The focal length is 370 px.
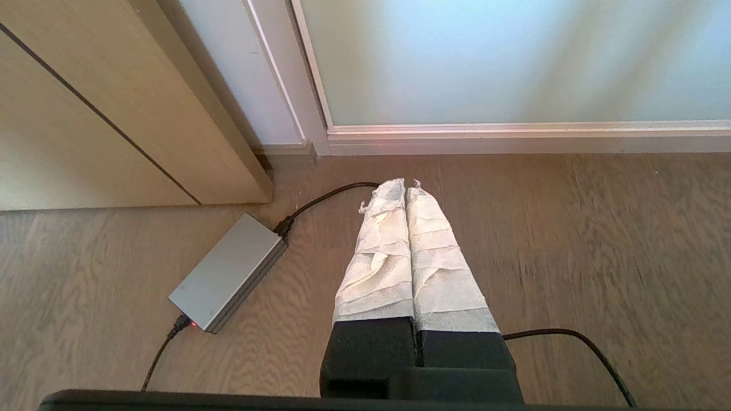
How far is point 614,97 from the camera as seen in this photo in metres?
0.680

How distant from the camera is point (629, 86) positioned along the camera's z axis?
65.5 cm

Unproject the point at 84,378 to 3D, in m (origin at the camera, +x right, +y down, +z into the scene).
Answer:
(-0.537, 0.321, 0.703)

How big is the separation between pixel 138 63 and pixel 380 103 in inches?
16.17

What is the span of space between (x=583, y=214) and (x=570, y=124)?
0.188m

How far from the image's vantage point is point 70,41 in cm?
42.1

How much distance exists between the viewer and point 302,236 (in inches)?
30.69

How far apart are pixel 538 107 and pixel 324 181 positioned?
0.462 m

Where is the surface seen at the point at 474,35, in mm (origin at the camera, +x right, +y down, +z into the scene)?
(169, -272, 576)

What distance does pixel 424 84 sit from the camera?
0.674 metres

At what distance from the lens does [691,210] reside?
2.418 ft

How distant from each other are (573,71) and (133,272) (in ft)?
3.086

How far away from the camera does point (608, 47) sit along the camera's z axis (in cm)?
58.3

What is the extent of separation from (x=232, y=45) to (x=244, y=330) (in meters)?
0.503

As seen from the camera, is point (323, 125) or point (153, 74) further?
point (323, 125)

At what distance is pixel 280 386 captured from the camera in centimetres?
66.2

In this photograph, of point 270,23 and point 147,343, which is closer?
point 270,23

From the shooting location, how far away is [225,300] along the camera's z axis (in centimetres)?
67.4

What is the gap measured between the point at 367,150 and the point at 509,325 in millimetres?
460

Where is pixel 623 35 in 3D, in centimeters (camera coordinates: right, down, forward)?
(39.5, -26.8, 56.2)

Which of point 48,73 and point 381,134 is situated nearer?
point 48,73
